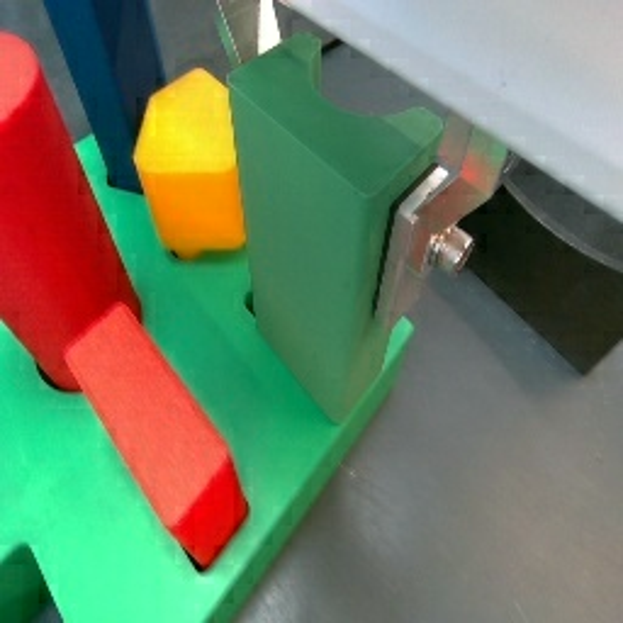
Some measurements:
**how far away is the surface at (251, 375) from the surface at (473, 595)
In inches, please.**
5.4 in.

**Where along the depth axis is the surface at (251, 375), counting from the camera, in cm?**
17.9 cm.

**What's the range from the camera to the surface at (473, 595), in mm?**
188 mm.

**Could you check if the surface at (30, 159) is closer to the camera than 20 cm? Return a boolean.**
True

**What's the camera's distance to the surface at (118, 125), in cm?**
20.1 cm.

